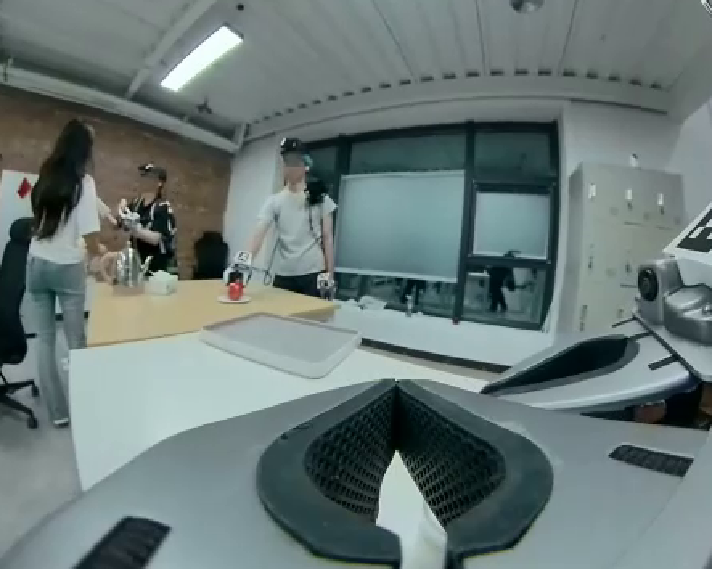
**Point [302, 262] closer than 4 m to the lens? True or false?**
True.

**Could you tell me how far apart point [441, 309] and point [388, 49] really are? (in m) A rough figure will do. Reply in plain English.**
Around 2.7 m, point to point.

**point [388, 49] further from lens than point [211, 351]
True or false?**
True.

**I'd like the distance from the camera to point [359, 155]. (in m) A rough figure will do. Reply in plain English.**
About 2.9 m from the camera.

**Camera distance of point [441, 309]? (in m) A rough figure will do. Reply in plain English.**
2.6 m from the camera.

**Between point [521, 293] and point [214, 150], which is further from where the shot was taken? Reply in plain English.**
Looks like point [214, 150].

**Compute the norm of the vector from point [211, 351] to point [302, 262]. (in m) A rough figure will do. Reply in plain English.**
The distance is about 1.1 m.

